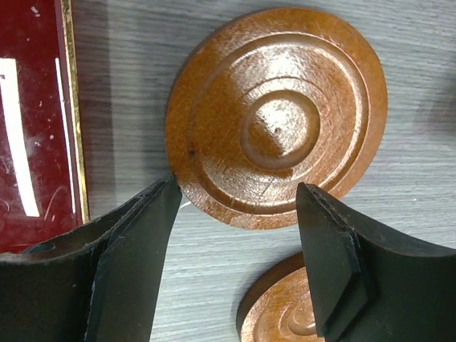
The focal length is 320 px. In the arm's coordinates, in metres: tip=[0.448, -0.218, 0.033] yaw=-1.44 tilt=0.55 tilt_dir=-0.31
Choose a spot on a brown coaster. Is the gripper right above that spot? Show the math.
Brown coaster: at (277, 107)
Going straight down, the gripper lands at: (235, 188)
Offset right in the picture ≈ 0.019 m
Offset up in the picture ≈ 0.038 m
Picture right, in the arm's axes = (cos(yaw), sin(yaw)) = (cos(-1.44), sin(-1.44)) = (0.130, -0.991)
Picture up, in the arm's axes = (-sin(yaw), cos(yaw)) = (0.991, 0.130)
Move = offset right × picture right + offset up × picture up = 0.019 × (0.130, -0.991) + 0.038 × (0.991, 0.130) = (0.040, -0.014) m
Goal = tip + move = (0.448, -0.218) + (0.040, -0.014) = (0.488, -0.232) m
Length of the move = √(0.040² + (-0.014)²) = 0.042 m
Lined up (within 0.02 m)? 0.042 ≥ 0.02, so no
